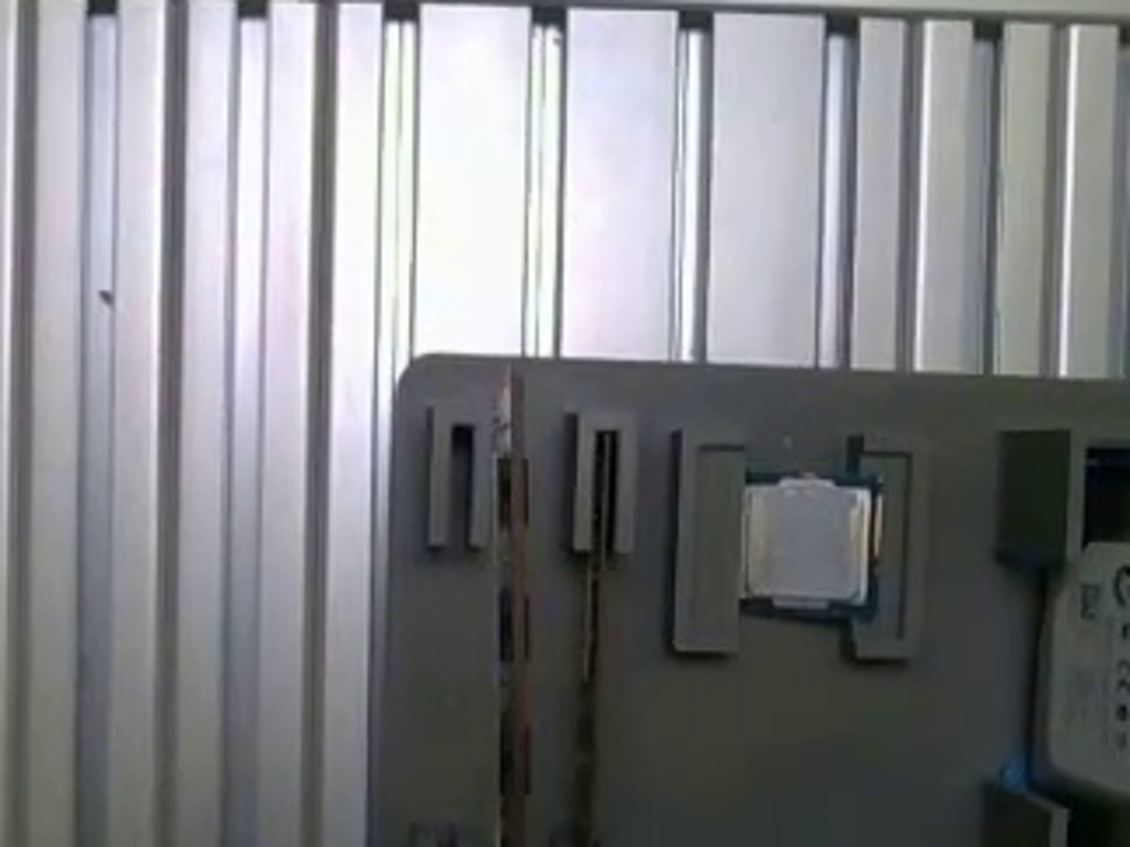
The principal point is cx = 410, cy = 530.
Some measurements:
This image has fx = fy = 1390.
where is the CPU chip relative to the camera? answer as x, y, z in centimetres, using x right, y up, z forward.
Answer: (10.0, -0.3, 35.4)
